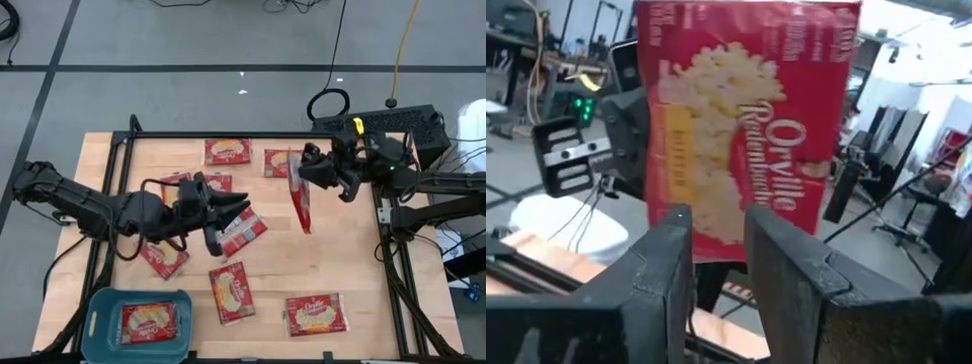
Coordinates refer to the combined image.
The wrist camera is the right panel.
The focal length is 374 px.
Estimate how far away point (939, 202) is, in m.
4.577
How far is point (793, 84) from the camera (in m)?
0.171
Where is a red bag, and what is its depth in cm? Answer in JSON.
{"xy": [741, 123], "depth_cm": 18.1}
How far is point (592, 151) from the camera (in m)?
0.268
